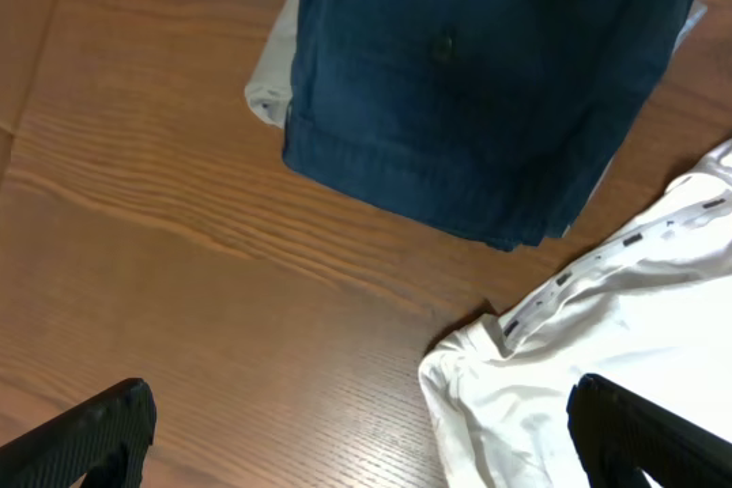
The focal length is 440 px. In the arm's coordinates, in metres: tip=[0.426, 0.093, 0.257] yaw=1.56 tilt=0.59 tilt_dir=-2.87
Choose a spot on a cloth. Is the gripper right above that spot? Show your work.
Cloth: at (660, 316)
Going straight down, the gripper lands at: (421, 319)
Error right in the picture ≈ 0.170 m
Error up in the picture ≈ 0.007 m
Picture right, in the arm's axes = (cos(yaw), sin(yaw)) = (cos(1.56), sin(1.56)) = (0.011, 1.000)
Picture up, in the arm's axes = (-sin(yaw), cos(yaw)) = (-1.000, 0.011)
Move = error right × picture right + error up × picture up = 0.170 × (0.011, 1.000) + 0.007 × (-1.000, 0.011) = (-0.005, 0.170) m
Goal = tip + move = (0.426, 0.093) + (-0.005, 0.170) = (0.421, 0.263) m
Distance to move = √((-0.005)² + 0.170²) = 0.170 m
Lined up (within 0.02 m)? 0.170 ≥ 0.02, so no
